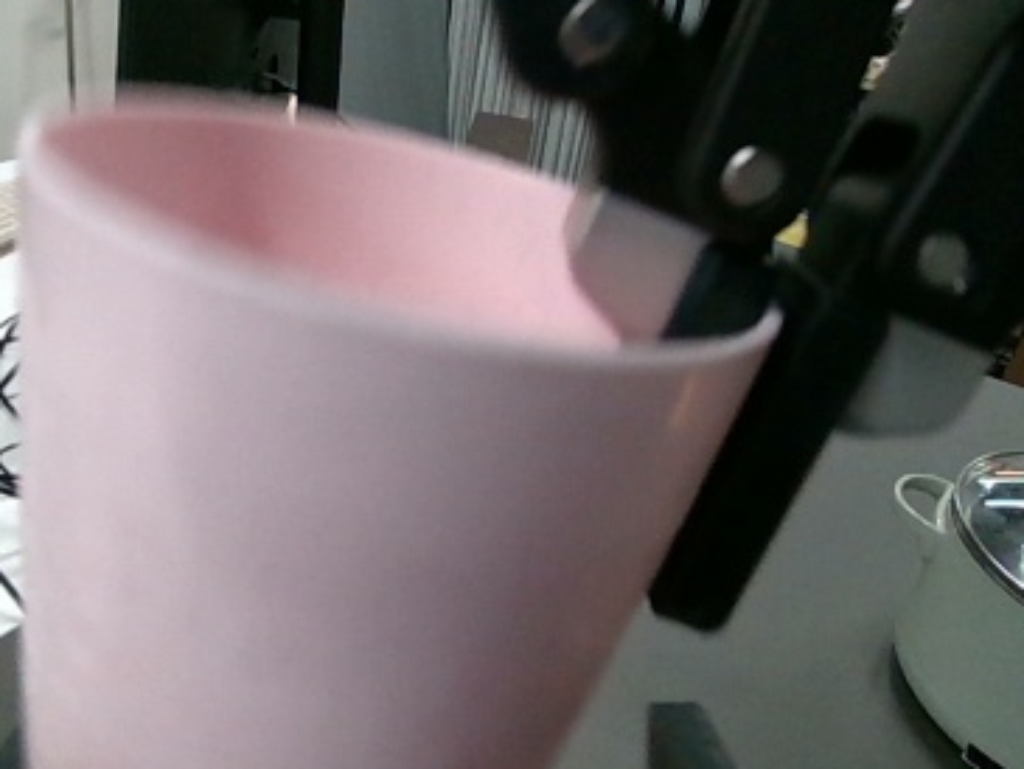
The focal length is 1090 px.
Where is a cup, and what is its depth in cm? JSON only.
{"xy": [352, 534], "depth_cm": 8.3}
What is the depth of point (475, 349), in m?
0.08
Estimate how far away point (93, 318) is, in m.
0.08
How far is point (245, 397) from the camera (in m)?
0.08
